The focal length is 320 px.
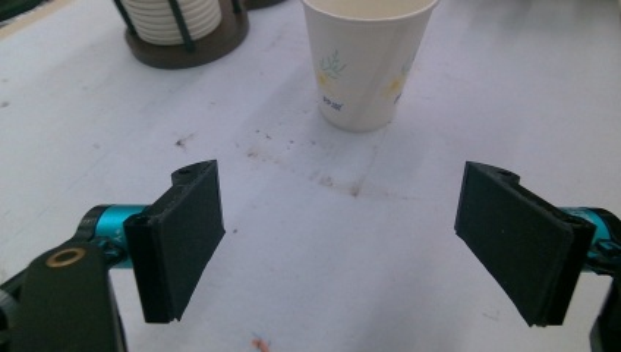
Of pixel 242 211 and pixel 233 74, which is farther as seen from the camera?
pixel 233 74

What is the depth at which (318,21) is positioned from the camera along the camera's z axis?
160 millimetres

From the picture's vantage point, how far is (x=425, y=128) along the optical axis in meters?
0.211

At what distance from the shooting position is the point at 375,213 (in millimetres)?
175

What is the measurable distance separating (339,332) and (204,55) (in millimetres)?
226

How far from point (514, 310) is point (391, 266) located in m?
0.057

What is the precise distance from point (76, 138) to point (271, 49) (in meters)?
0.162

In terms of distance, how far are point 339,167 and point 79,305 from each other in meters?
0.156

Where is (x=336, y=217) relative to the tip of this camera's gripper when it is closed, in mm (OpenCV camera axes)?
(4, 15, 61)

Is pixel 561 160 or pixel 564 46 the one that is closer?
pixel 561 160

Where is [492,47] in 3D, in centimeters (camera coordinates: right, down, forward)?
(15.1, -10.6, 26.2)

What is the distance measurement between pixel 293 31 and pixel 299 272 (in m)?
0.220

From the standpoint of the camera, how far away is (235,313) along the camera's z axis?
0.483 feet

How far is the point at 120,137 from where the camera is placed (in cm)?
21.7

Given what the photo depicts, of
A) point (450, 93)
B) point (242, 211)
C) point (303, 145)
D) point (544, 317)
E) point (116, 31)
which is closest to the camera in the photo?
point (544, 317)

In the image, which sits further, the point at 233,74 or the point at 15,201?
the point at 233,74

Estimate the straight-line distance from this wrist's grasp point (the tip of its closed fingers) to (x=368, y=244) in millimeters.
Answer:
62

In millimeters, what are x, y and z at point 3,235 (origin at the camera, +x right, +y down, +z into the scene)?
(-171, 33, 176)

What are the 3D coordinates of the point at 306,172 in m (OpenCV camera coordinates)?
(-0.002, -0.002, 0.193)

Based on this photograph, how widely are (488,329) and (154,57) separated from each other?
0.286m

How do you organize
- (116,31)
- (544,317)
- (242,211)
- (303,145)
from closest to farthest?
(544,317), (242,211), (303,145), (116,31)

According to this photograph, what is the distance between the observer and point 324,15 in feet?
0.507

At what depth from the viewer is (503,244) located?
0.085 metres

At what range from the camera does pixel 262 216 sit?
6.97 inches

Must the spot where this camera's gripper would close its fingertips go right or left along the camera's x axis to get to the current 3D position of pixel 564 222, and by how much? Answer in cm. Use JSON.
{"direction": "right", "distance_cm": 4.5}

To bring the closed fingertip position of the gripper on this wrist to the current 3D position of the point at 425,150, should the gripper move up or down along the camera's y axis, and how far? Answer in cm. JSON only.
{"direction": "up", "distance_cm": 2.4}

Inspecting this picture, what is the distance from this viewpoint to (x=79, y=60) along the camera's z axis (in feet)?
0.897
